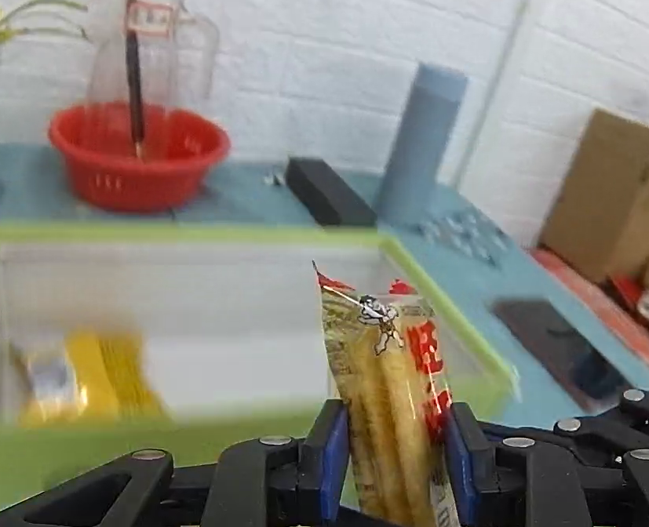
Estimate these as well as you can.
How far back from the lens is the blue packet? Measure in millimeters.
no blue packet visible
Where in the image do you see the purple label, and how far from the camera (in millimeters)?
no purple label visible
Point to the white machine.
white machine not found
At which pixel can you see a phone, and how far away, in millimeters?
(536, 320), 542 mm
